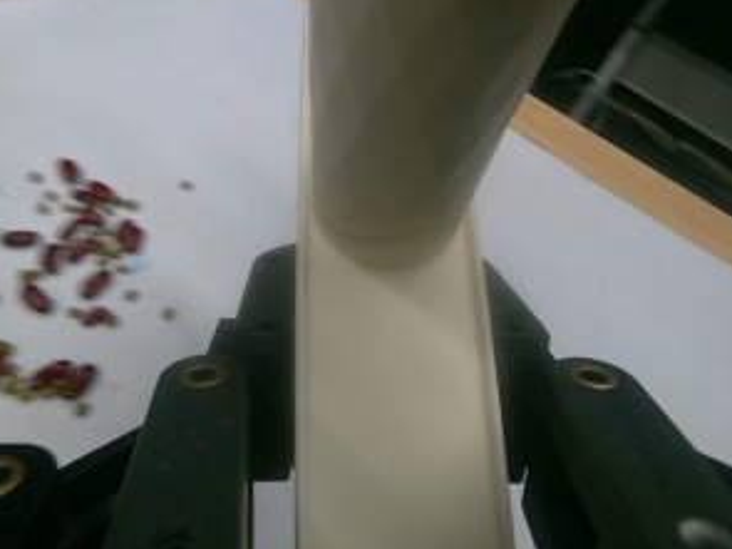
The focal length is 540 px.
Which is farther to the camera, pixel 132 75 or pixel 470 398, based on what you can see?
pixel 132 75

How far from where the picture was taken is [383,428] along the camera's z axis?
74 millimetres

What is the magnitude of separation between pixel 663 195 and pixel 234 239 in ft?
1.08

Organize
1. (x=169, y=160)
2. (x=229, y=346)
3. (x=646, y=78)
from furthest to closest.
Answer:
(x=646, y=78), (x=169, y=160), (x=229, y=346)

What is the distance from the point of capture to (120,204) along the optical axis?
0.832ft

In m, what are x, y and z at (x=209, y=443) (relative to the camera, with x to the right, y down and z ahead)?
(-0.018, 0.019, 0.059)

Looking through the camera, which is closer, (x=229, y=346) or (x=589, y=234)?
(x=229, y=346)

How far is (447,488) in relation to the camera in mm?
70

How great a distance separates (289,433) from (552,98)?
5.767 feet

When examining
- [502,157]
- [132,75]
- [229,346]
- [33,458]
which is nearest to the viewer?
[33,458]

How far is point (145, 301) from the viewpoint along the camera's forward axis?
22.6cm

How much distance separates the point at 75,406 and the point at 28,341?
0.04m

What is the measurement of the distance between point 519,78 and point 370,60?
0.02 meters

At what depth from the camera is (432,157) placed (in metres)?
0.07

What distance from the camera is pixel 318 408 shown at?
0.07 m

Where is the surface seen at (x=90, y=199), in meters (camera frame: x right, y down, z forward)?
(-0.133, -0.036, 0.250)

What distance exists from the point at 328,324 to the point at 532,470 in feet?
0.12

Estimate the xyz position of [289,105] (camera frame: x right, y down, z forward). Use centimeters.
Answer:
(-4.9, -10.7, 34.0)

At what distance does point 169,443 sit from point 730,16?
1622mm

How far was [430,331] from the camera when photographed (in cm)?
8.2

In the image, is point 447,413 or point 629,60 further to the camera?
point 629,60

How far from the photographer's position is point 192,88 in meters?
0.33

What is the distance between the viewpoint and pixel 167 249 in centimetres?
24.6
